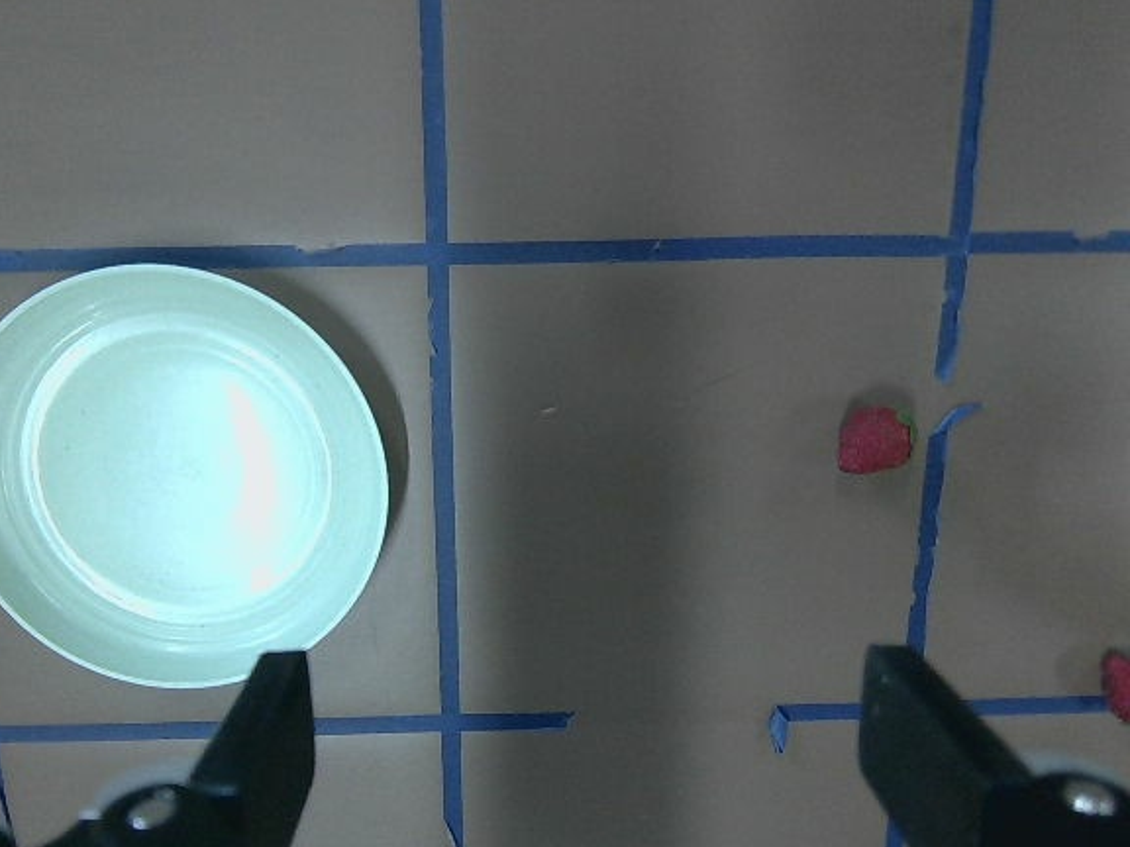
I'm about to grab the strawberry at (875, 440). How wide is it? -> 32 mm.
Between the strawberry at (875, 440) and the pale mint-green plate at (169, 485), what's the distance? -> 331 mm.
